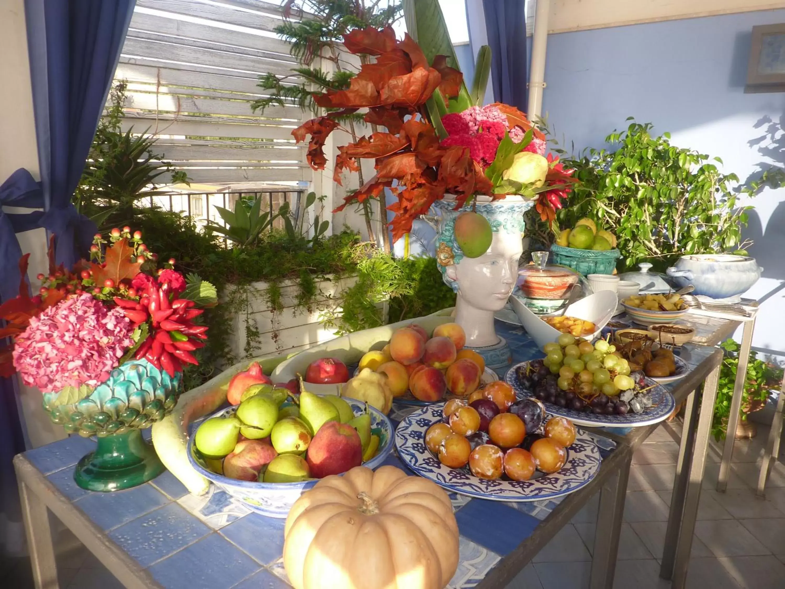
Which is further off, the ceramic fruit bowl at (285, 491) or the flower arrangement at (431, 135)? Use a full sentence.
Of the ceramic fruit bowl at (285, 491) and the flower arrangement at (431, 135), the one farther from the camera is the flower arrangement.
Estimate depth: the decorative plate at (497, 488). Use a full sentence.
Seen from the camera, the decorative plate at (497, 488) lies at a depth of 1.21 meters.
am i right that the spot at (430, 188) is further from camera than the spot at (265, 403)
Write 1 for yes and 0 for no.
1
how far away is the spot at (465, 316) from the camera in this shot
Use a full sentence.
The spot at (465, 316) has a depth from the camera of 1.84 meters.
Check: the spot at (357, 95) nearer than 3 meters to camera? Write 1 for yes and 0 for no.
1
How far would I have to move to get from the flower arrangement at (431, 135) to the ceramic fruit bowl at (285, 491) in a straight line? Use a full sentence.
Measured point to point, the flower arrangement at (431, 135) and the ceramic fruit bowl at (285, 491) are 0.83 meters apart.
